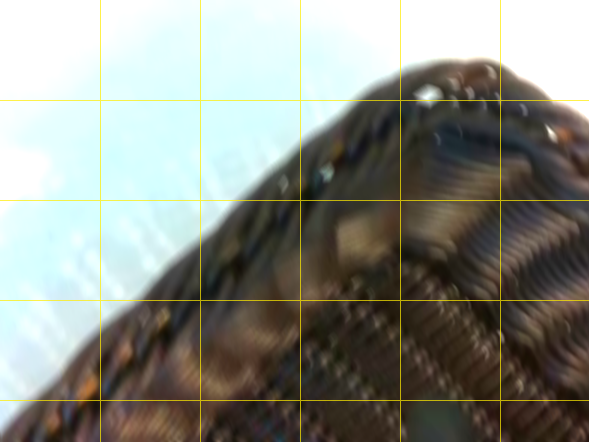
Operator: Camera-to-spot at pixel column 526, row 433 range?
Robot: Approx. 26 cm.
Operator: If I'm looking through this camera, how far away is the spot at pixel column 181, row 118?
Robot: Approx. 26 cm.
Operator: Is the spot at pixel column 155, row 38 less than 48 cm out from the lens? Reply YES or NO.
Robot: YES.
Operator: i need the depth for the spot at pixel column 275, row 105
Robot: Approx. 26 cm.
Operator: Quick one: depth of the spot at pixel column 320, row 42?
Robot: Approx. 26 cm.
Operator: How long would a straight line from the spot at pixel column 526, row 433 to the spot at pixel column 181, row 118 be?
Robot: Approx. 15 cm.
